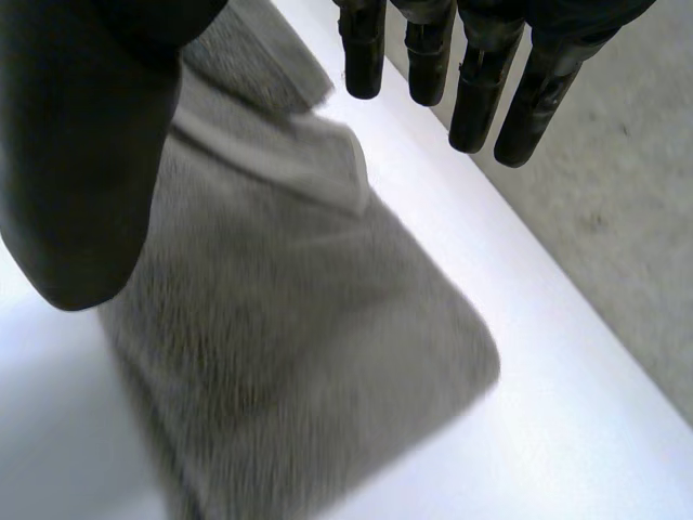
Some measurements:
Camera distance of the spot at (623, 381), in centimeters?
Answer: 50.9 centimeters.
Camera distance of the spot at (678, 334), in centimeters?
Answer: 53.2 centimeters.
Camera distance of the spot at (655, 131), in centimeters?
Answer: 51.5 centimeters.
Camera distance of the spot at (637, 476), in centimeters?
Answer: 41.9 centimeters.
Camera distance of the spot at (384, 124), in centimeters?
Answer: 56.1 centimeters.
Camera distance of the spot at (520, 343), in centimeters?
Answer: 43.8 centimeters.
